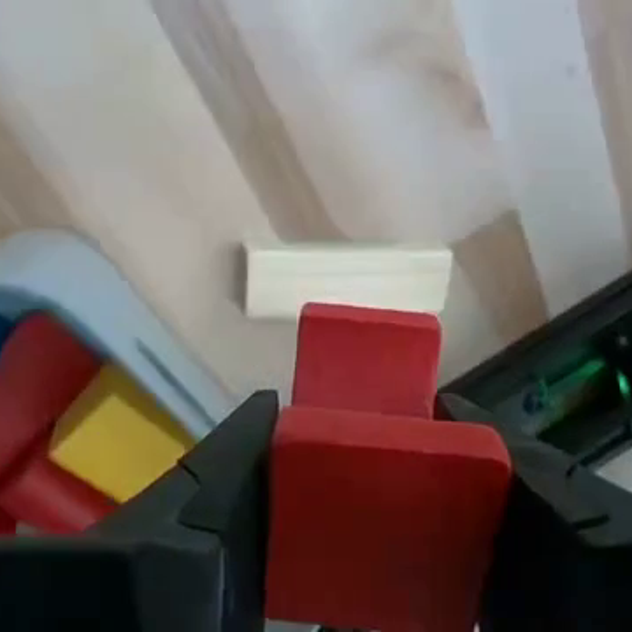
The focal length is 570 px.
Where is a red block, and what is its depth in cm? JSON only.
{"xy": [388, 483], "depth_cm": 7.2}
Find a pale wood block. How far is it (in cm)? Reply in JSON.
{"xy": [392, 278], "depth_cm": 21.0}
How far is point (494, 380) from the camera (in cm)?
24.2
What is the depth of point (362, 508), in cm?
7.3
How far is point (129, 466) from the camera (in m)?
0.182
